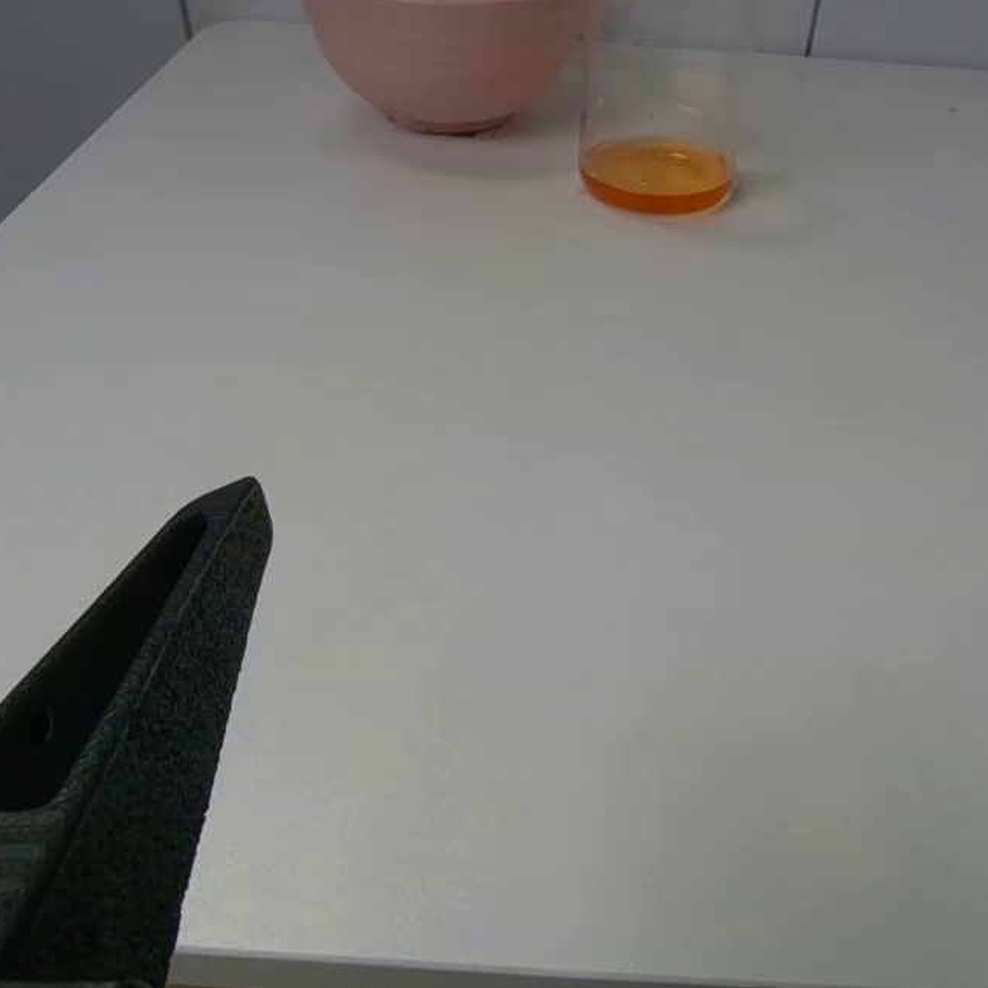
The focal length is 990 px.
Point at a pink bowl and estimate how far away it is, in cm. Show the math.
Location: (452, 60)
Endpoints: (332, 65), (564, 65)
Size in the image = 564 - 332 = 232 px
Actual size: about 11.4 cm
Distance = focal length * actual size / size in the image = 990 * 11.4 / 232 = 48.6 cm
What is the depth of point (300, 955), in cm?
20.8
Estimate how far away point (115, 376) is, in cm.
35.4
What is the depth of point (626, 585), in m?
0.290
